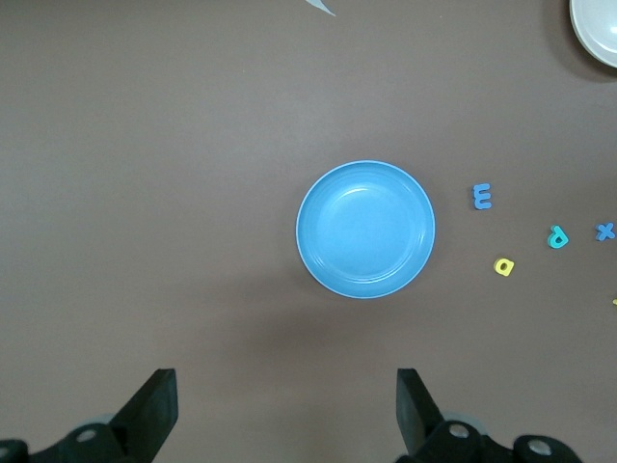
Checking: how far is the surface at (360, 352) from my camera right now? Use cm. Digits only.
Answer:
57.9
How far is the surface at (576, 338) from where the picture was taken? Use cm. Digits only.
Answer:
58.1
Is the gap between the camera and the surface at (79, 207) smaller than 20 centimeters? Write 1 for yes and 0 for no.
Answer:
0
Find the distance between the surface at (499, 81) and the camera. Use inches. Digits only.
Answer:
20.8
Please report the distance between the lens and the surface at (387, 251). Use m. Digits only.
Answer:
0.550
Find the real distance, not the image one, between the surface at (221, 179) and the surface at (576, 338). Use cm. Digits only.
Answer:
59.8
